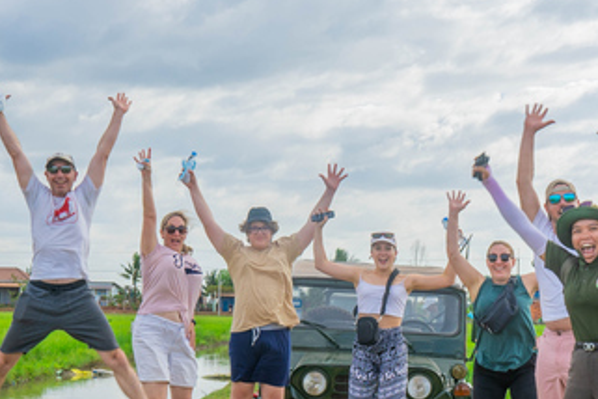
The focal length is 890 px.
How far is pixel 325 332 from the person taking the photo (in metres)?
9.74

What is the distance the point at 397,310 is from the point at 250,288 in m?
1.24

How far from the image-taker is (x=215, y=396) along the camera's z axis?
18824mm

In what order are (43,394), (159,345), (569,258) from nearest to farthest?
1. (569,258)
2. (159,345)
3. (43,394)

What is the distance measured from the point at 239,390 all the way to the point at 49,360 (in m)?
23.7

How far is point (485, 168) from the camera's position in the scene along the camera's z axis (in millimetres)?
5036

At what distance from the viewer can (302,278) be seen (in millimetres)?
10134

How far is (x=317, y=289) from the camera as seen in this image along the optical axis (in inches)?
400

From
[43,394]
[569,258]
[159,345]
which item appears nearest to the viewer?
[569,258]

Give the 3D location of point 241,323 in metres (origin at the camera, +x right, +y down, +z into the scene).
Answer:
(-0.48, 1.04, 7.33)

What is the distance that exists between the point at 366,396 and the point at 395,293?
895 millimetres

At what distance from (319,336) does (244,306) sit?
2678 millimetres

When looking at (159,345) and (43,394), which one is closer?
(159,345)

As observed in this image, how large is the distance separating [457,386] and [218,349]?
115 feet

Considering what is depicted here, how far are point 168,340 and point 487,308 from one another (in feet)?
9.12

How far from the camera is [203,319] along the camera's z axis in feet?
226

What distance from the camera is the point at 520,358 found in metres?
5.77

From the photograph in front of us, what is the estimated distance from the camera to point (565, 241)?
4419mm

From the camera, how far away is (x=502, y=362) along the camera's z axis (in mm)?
5788

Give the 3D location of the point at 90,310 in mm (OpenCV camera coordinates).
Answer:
(-1436, 768, 6079)

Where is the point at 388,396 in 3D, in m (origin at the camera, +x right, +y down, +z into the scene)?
(0.74, 1.62, 7.19)

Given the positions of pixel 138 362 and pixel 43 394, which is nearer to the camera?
pixel 138 362
